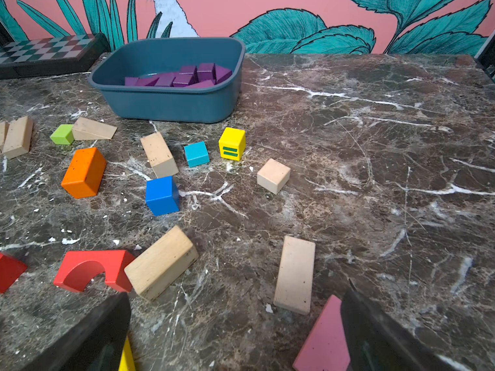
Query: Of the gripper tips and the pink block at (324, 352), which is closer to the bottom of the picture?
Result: The pink block at (324, 352)
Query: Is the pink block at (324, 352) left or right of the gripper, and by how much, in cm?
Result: Right by 6.8 cm
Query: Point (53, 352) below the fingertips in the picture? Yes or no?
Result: Yes
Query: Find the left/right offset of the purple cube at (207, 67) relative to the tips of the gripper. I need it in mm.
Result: Left by 49 mm
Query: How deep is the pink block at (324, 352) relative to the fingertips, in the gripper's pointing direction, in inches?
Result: 1.2 in
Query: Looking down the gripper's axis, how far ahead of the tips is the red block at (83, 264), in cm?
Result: 8.9 cm
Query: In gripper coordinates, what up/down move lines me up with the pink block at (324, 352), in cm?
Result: Down by 9.0 cm
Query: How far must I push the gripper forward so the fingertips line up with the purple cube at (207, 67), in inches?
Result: 15.3 in
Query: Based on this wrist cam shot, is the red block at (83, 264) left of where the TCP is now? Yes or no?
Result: Yes
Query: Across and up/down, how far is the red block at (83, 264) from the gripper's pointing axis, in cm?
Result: Left by 14.1 cm, down by 7.0 cm
